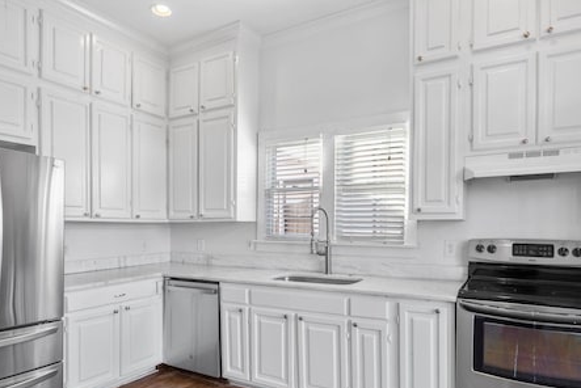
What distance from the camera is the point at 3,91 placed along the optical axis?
2.83 meters

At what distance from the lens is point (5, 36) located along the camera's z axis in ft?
9.43

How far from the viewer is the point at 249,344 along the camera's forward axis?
307cm

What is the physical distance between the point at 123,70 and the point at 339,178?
2195mm

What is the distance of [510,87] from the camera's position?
2620 mm

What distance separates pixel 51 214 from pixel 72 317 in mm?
782

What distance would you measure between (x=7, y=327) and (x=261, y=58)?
10.1 feet

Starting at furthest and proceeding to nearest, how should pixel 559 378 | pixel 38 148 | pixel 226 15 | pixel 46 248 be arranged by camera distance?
1. pixel 226 15
2. pixel 38 148
3. pixel 46 248
4. pixel 559 378

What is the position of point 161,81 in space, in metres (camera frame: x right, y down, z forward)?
(-1.30, -1.12, 4.14)

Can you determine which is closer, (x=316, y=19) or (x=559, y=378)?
(x=559, y=378)

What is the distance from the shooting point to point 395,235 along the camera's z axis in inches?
129

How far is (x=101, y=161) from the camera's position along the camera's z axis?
3.49 meters

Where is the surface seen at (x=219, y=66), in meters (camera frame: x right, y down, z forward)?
(-0.67, -1.19, 3.88)

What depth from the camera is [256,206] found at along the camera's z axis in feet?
12.9

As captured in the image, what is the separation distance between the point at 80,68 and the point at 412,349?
3323 mm

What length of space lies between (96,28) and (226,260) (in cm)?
237

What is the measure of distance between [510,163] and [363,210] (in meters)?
1.20

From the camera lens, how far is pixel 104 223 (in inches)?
149

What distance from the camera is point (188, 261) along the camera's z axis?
435 cm

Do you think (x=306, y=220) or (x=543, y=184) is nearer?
(x=543, y=184)

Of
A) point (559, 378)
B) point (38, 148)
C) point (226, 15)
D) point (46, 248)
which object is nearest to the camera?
point (559, 378)

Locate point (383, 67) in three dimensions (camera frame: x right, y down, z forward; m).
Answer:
(0.78, -1.05, 3.46)
